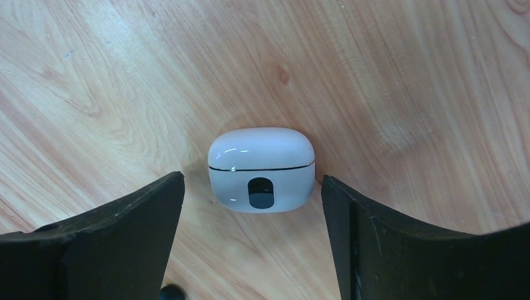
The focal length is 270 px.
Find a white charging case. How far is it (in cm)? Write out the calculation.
Pixel: (260, 157)
Edge pixels: (209, 170), (314, 170)
Span in the image = 314 − 209 = 105 px
Actual span ≈ 5.1 cm
Depth = focal length × actual span ÷ span in the image = 270 × 5.1 ÷ 105 = 13.1 cm
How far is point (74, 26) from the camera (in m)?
0.13
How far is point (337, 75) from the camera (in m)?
0.13
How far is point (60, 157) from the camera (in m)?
0.16
